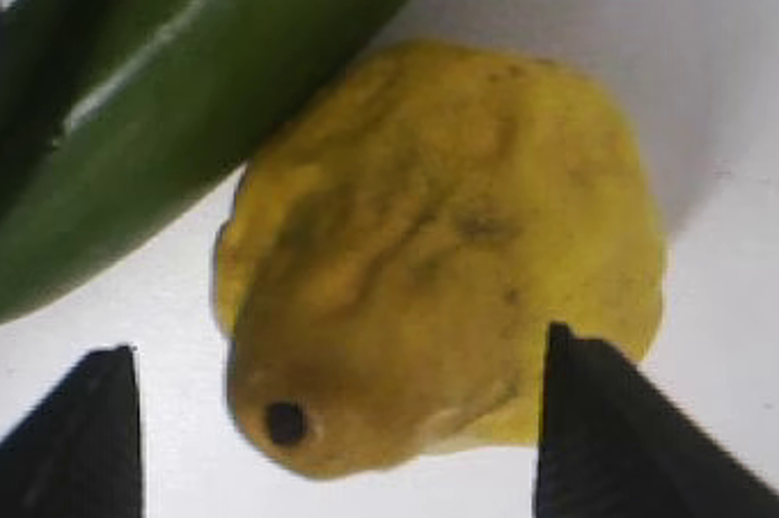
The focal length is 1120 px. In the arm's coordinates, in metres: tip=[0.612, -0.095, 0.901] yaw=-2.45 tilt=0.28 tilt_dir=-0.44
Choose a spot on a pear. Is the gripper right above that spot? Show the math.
Pear: pixel (452, 257)
Where the gripper would land: (355, 366)
Offset right in the picture ~ 0.012 m
Offset up in the picture ~ 0.011 m
Picture right, in the arm's axes = (cos(yaw), sin(yaw)) = (cos(-2.45), sin(-2.45)) = (-0.770, -0.638)
Picture up, in the arm's axes = (-sin(yaw), cos(yaw)) = (0.638, -0.770)
Move = offset right * picture right + offset up * picture up = 0.012 * (-0.770, -0.638) + 0.011 * (0.638, -0.770) = (-0.002, -0.016) m
Goal = tip + move = (0.612, -0.095) + (-0.002, -0.016) = (0.610, -0.111) m
Distance to move = sqrt((-0.002)**2 + (-0.016)**2) = 0.016 m
Lined up (within 0.02 m)? 0.016 < 0.02, so yes
